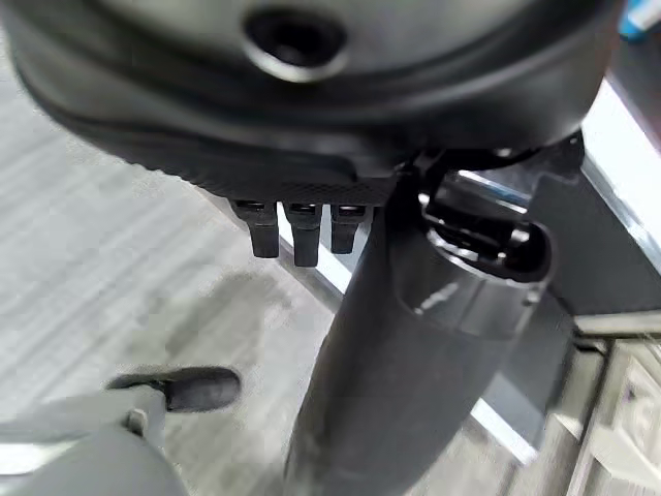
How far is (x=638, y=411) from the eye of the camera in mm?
591

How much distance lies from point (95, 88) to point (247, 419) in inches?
24.67

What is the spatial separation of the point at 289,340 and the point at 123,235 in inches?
13.84

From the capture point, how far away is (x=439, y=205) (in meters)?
0.063

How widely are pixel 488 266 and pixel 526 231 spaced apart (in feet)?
0.044

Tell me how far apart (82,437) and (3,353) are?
44.7cm

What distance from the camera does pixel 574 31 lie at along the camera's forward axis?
1.69 inches

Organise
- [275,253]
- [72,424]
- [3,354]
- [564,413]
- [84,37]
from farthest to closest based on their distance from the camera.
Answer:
1. [564,413]
2. [3,354]
3. [72,424]
4. [275,253]
5. [84,37]

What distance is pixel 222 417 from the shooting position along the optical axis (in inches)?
21.97

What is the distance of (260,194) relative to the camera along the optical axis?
86mm

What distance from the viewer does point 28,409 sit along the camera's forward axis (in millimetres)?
471

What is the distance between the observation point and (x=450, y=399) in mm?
68

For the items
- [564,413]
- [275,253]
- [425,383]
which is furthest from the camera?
[564,413]

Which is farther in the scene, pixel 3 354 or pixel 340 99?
pixel 3 354

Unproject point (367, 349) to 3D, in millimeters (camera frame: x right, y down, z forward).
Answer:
(5, 20, 71)

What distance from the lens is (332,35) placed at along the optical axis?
0.146ft

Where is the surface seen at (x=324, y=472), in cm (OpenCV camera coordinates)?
(-0.6, 6.0, 8.9)

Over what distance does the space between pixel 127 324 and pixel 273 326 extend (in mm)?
242

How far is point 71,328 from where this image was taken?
50.5 cm

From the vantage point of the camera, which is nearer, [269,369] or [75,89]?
[75,89]

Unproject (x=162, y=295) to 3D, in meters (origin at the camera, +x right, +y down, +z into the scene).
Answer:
(-0.324, 0.062, 0.556)

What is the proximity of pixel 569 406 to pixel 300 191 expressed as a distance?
32.73 inches
